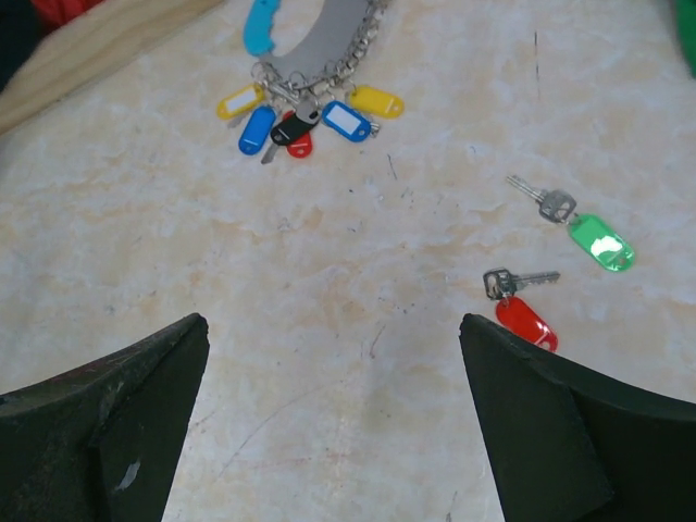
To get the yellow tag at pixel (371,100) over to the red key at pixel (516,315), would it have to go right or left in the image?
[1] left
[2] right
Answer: [2]
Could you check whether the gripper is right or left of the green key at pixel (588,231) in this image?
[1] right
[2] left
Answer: [2]
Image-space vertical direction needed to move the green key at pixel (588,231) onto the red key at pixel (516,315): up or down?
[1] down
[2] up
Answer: [1]
